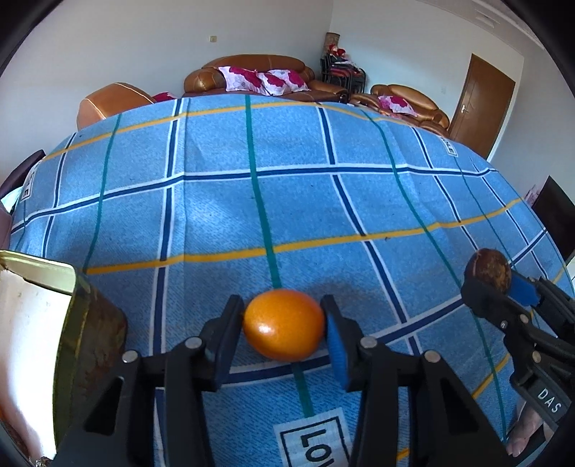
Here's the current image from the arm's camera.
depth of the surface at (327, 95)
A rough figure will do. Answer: 232 cm
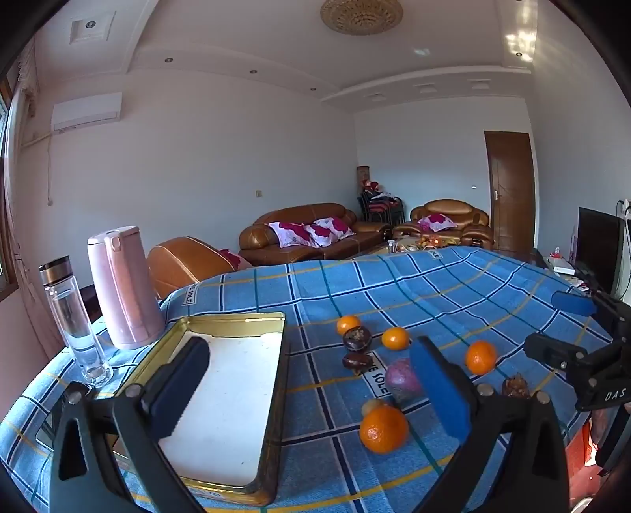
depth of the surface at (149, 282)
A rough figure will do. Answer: 42 cm
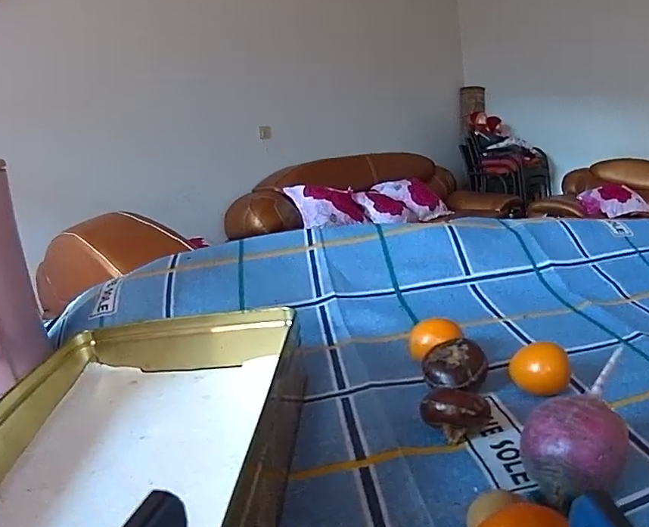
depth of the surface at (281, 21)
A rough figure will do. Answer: 297 cm
